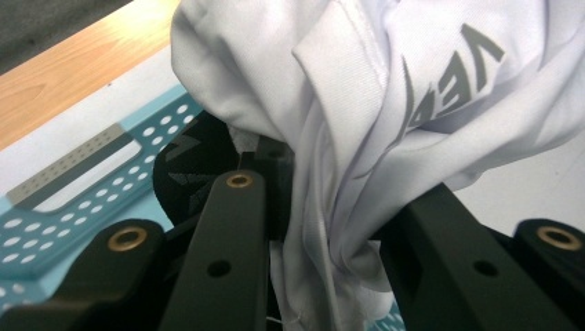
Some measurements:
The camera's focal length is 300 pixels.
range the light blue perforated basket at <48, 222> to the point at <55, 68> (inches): 7.9
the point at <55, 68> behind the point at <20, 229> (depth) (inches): 4.7
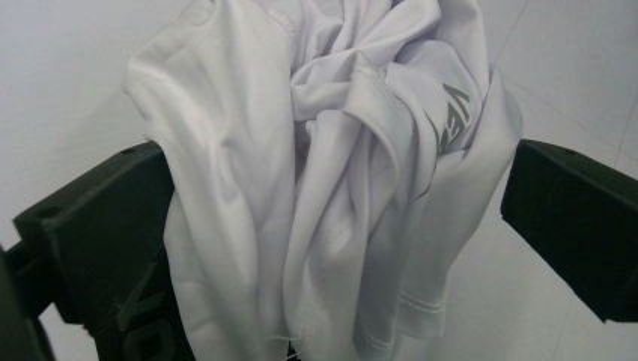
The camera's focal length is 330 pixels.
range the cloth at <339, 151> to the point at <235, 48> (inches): 1.5
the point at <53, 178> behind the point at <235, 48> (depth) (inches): 2.6
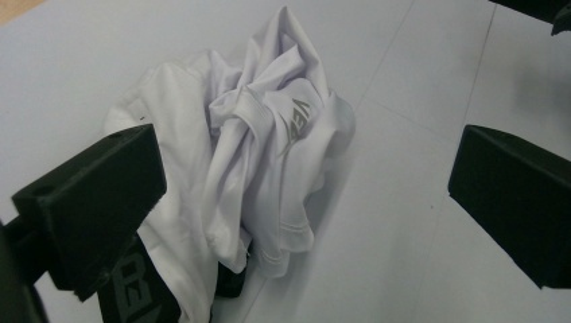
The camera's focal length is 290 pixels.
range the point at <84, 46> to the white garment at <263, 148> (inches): 8.7
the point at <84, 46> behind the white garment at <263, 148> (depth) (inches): 4.5
